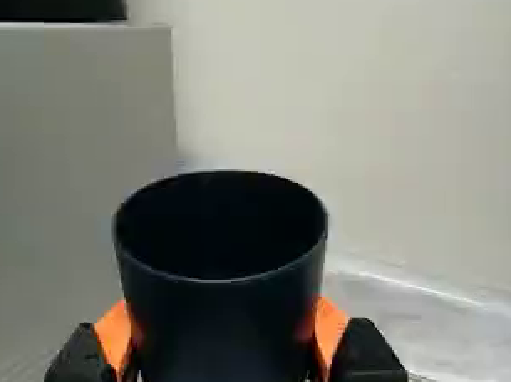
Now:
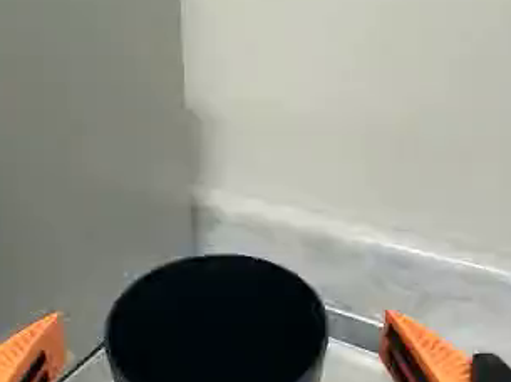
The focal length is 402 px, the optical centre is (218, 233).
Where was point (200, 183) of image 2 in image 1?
hidden
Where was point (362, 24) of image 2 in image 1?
[322, 89]
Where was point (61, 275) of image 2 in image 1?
[71, 299]
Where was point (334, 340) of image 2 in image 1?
hidden
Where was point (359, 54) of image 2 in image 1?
[320, 112]
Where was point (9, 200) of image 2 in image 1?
[33, 239]
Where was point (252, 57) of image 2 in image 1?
[233, 112]
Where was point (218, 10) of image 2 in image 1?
[204, 73]
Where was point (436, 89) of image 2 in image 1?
[383, 142]
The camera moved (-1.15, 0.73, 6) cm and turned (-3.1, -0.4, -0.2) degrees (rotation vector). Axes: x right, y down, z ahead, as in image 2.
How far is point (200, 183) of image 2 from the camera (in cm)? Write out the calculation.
Match in image 1: hidden, so can't triangulate
Depth ≈ 46.8 cm
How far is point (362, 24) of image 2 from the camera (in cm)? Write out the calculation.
Match in image 1: (322, 89)
Lens distortion: small
Corrected for the turn = (322, 89) rotated by (3.1, 0.4, 0.2) degrees = (328, 64)
Disparity in y = 64 − 24 = 40 px
Pixels from centre = 64 − 233 = -169 px
Depth = (focal length × move down − pixels from centre × move ahead) ÷ disparity = (402 × 0.73 − (-169) × 6) ÷ 40 = (293.46 − (-1014)) ÷ 40 = 1307.46 ÷ 40 = 32.7 cm
